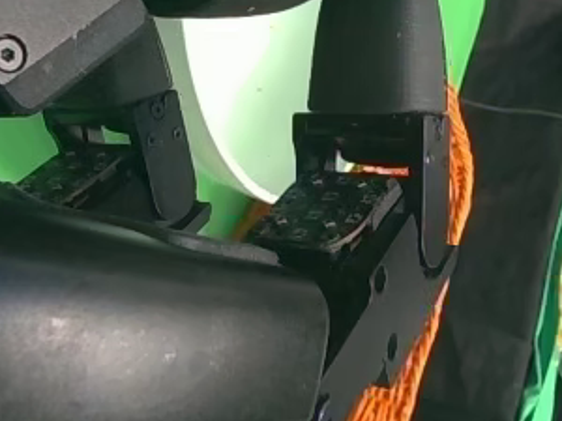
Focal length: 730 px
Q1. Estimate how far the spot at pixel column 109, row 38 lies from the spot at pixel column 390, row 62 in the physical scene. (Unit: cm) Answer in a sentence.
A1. The estimated distance from the spot at pixel column 109, row 38 to the spot at pixel column 390, row 62 is 5.9 centimetres.

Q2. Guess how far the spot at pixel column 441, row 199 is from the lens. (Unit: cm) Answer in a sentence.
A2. Measured from the camera, the spot at pixel column 441, row 199 is 15.2 centimetres away.

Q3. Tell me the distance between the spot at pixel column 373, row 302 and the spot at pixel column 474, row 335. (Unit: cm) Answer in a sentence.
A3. From the spot at pixel column 373, row 302 to the spot at pixel column 474, row 335 it is 88.9 centimetres.

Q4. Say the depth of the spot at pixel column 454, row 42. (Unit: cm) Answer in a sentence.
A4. The spot at pixel column 454, row 42 appears at a camera distance of 77.0 centimetres.

